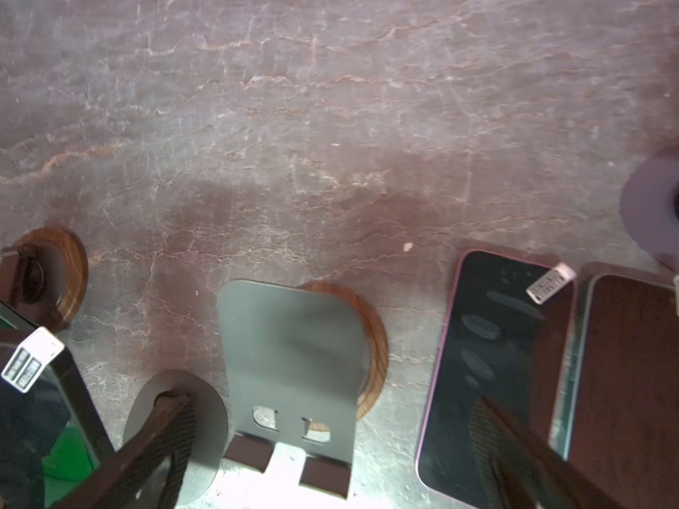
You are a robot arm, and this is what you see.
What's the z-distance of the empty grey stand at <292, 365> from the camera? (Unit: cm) Around 13.2 cm.
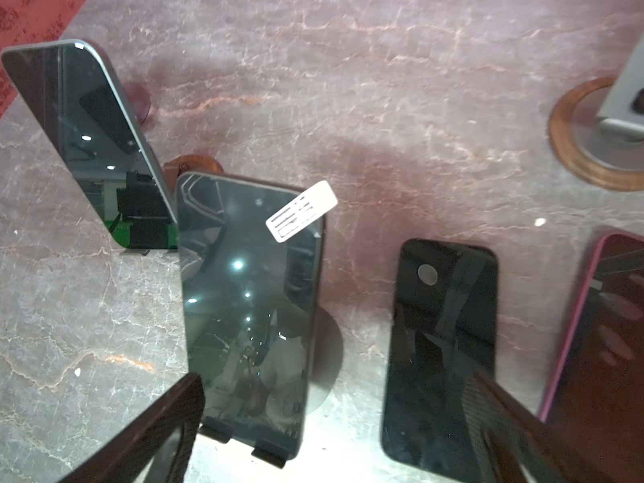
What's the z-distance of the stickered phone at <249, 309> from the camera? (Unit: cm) Around 13.1 cm.
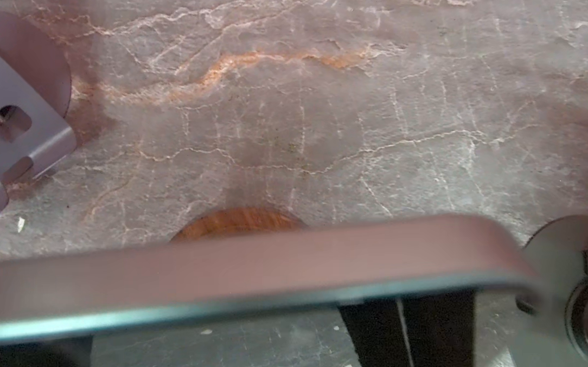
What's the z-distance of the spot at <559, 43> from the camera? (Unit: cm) Around 19.8 cm.
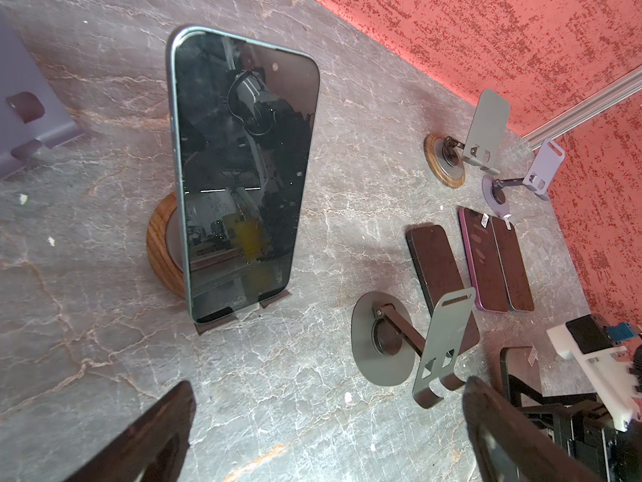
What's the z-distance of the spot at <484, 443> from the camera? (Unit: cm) Around 8.3 cm.
